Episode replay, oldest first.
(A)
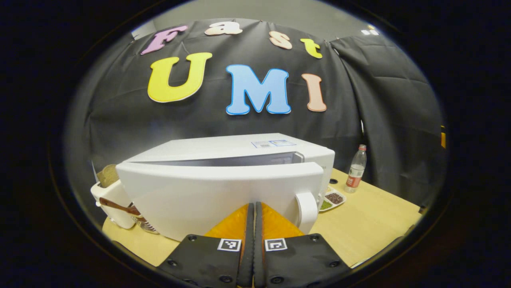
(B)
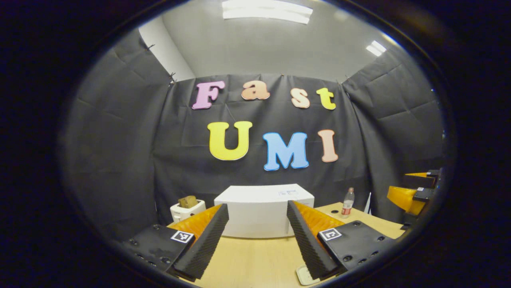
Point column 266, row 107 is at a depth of 41.5 in.
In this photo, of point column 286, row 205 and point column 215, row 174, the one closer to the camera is point column 286, row 205.
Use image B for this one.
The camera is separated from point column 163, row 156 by 33.7 in.
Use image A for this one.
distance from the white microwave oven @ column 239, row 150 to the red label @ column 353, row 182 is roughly 19.7 in
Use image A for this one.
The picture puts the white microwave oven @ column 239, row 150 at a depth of 9.1 in.
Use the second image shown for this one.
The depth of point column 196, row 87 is 42.7 in.
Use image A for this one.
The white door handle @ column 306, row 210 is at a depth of 5.0 in.
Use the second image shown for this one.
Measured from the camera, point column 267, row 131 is 40.0 in away.
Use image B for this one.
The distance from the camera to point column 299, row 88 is 44.1 in.
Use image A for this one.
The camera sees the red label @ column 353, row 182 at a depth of 15.9 in.
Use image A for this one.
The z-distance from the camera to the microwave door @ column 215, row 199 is 5.4 in.
